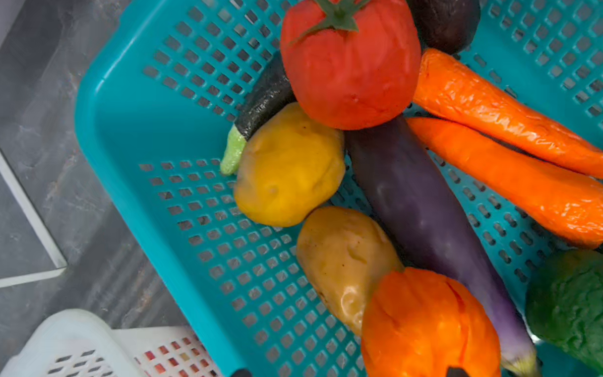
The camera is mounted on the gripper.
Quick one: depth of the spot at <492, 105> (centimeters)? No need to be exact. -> ~19 centimeters.
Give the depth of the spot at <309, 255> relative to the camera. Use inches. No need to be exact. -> ~8 inches.
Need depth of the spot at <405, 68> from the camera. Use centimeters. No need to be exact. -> ~17 centimeters.
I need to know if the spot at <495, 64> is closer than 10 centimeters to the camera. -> No.
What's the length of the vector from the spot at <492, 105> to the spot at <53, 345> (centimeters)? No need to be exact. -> ~30 centimeters.
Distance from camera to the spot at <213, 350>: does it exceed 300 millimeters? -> No.
